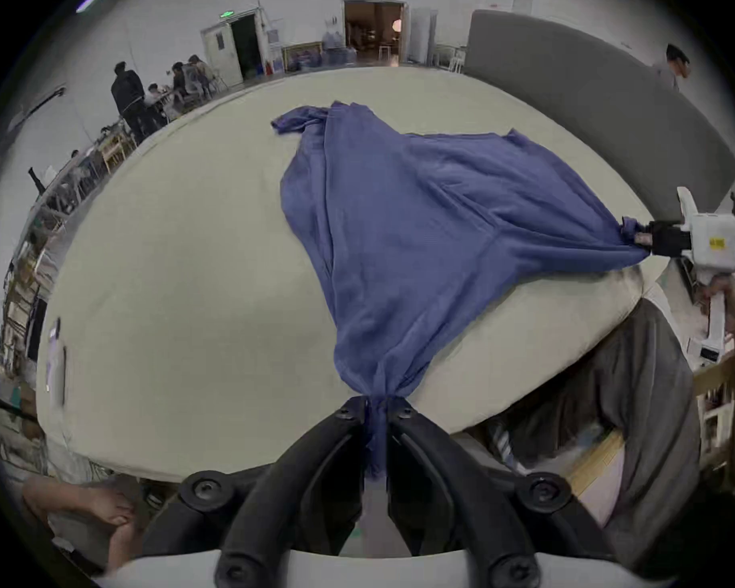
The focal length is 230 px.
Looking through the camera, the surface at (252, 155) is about 314 mm away.
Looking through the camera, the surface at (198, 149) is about 366 mm away.
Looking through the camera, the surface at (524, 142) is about 329 mm away.
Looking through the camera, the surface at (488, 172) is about 275 mm away.
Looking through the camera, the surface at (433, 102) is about 445 mm away.
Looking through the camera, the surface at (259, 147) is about 327 mm away.
